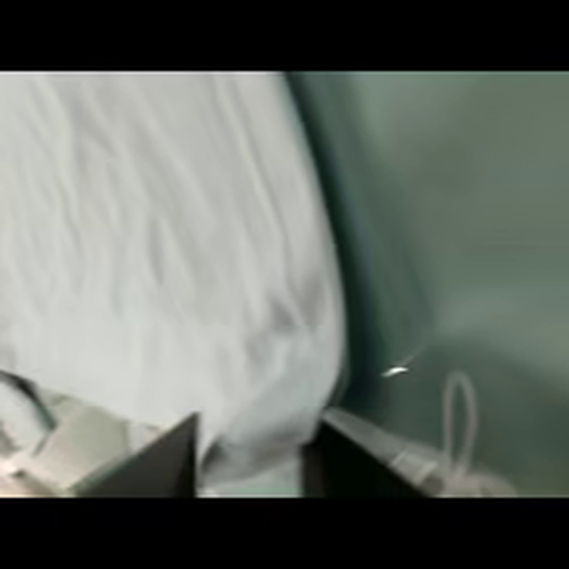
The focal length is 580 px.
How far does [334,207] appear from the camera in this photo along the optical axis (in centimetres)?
13.2

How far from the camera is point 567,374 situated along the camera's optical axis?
4.39 inches

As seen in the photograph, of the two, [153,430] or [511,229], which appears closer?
[511,229]

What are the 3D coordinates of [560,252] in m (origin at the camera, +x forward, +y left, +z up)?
(0.101, -0.054, 0.011)

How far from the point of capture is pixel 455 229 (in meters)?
0.110

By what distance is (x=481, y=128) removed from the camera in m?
0.098

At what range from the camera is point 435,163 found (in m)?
0.106

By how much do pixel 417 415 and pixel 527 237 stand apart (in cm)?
5.8

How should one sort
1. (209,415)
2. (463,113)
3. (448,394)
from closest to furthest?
(463,113) → (448,394) → (209,415)

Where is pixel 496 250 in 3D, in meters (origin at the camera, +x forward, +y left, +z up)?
(0.106, -0.046, 0.012)

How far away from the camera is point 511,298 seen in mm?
109

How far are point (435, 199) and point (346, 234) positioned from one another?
0.026 metres

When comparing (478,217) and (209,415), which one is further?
(209,415)

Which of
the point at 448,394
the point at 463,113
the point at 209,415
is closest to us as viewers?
the point at 463,113

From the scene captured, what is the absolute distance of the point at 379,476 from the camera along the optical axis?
0.142 meters

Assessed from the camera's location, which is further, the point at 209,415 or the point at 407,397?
the point at 209,415

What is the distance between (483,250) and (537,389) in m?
0.033

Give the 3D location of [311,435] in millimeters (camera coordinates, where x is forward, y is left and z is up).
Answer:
(179, -20, -37)

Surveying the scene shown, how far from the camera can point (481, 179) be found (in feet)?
0.334

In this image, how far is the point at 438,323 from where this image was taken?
0.125 metres

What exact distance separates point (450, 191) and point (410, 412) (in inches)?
2.41

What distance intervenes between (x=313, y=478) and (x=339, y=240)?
3.00 inches

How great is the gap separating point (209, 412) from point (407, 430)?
91 millimetres
